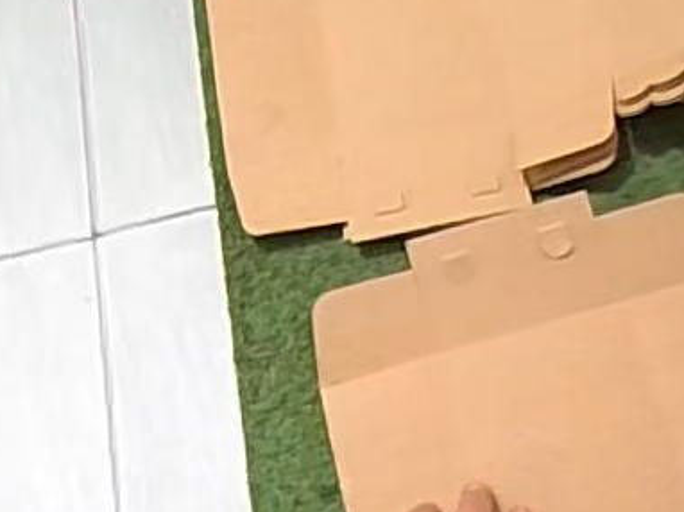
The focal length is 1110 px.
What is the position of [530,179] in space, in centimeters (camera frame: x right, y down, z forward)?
(12.7, -5.1, 73.1)

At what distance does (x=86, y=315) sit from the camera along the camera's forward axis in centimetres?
125.8

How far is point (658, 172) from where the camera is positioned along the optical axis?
733mm

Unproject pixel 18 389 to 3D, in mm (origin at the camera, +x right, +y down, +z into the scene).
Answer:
(-339, 141, 1242)

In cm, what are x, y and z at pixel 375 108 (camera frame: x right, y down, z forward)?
(2.4, -10.5, 78.3)

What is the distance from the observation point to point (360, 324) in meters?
0.70

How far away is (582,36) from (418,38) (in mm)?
121

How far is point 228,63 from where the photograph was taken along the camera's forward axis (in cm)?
80.8

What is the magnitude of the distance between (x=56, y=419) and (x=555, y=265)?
0.70m

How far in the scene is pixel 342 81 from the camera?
79.5 centimetres

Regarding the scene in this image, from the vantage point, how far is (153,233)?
4.291 ft

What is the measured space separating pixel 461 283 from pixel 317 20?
239 millimetres

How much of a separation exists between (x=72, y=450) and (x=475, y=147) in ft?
2.12

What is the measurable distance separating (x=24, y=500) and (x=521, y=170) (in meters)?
0.71

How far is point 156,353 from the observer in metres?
1.25

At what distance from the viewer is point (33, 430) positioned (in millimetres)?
1225

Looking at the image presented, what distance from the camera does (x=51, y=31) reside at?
1.45 meters
